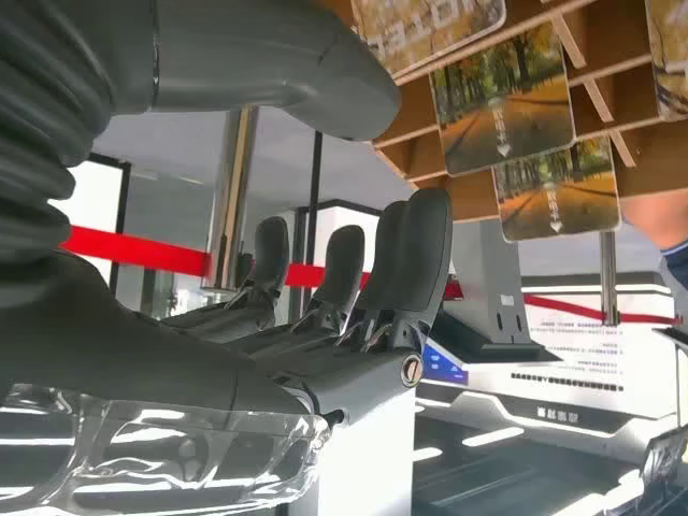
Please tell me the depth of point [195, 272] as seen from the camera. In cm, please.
I'd say 84.5 cm.
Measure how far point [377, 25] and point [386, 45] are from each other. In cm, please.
0.7 cm
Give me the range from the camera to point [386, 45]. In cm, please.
Close to 13.8 cm.
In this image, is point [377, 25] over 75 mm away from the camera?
Yes.
